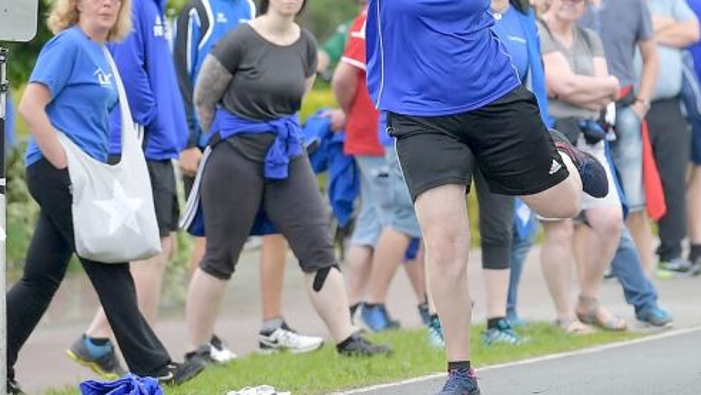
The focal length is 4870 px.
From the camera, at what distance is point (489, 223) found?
24498mm

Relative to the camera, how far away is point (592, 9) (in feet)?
92.5

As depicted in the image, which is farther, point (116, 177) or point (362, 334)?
point (362, 334)

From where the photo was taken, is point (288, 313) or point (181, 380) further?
point (288, 313)

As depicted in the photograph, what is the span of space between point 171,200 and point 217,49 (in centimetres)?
80

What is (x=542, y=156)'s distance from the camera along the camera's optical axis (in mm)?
19055

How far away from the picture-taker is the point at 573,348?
24518 millimetres

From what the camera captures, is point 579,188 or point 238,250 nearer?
point 579,188

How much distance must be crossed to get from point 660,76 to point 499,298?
240 inches

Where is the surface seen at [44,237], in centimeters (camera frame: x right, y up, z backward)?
(-134, -18, -2144)

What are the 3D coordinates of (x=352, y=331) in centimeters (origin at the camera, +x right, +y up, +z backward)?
(1, -66, -2389)

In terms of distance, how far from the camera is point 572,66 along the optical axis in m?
25.8

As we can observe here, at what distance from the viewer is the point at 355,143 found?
1084 inches

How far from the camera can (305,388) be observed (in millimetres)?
21002

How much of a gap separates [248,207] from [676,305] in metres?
6.42

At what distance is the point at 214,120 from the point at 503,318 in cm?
218

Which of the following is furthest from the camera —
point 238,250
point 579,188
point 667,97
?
point 667,97

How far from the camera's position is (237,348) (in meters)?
27.2

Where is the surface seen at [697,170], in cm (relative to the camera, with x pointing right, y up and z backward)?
(240, 19, -3366)

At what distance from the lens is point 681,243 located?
109 ft

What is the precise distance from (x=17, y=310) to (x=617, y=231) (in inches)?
185

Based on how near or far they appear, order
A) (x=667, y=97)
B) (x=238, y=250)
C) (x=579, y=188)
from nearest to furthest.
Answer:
(x=579, y=188), (x=238, y=250), (x=667, y=97)

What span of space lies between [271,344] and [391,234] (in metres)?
1.94
